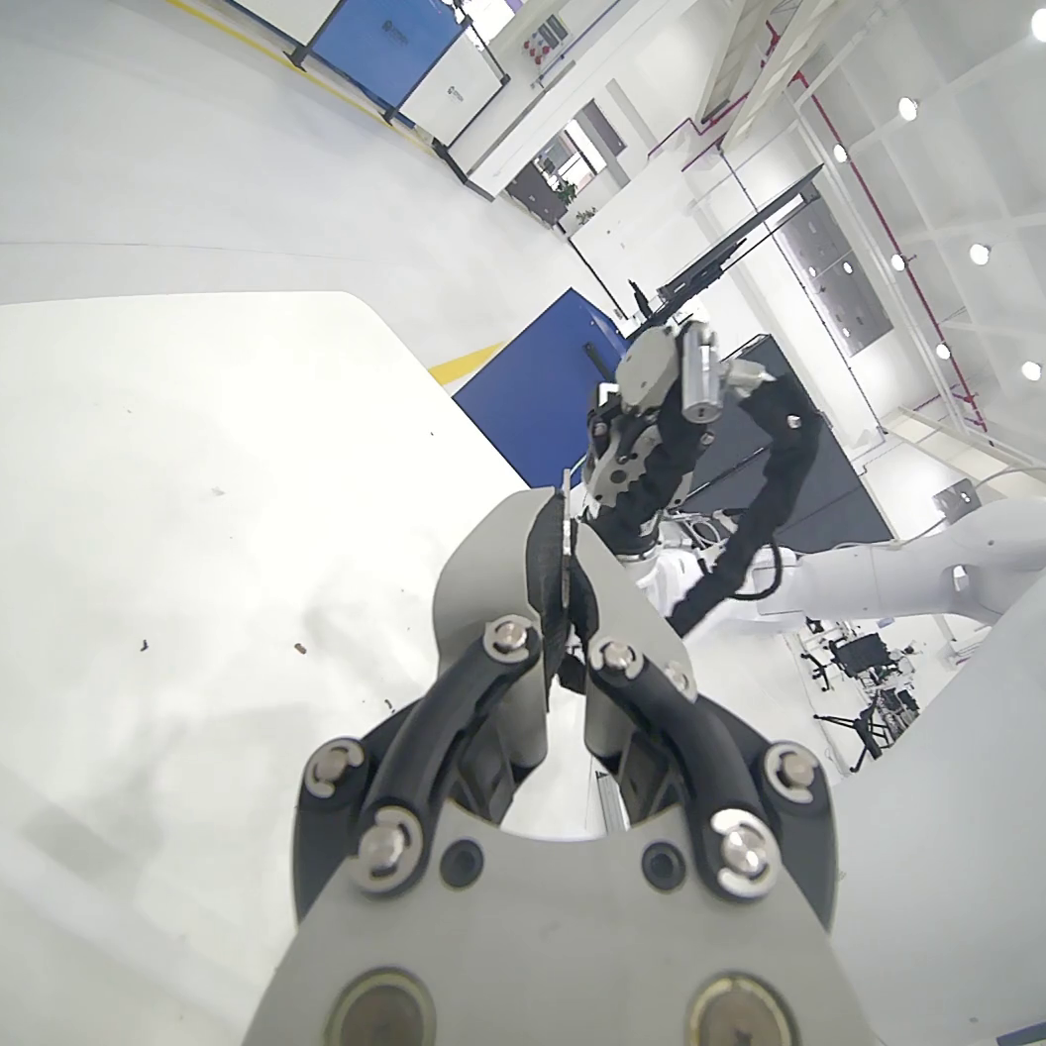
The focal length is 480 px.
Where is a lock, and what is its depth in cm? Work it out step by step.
Position in the image: (697, 380)
Edges: (701, 322), (704, 424)
Size in the image = sqrt((704 - 701)^2 + (424 - 322)^2) = 102 px
Real size: about 5.6 cm
Distance from the camera = focal length * real size / size in the image = 480 * 5.6 / 102 = 26.4 cm
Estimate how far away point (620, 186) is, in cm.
608.8
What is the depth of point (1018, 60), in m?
2.81
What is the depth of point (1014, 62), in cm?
283.9
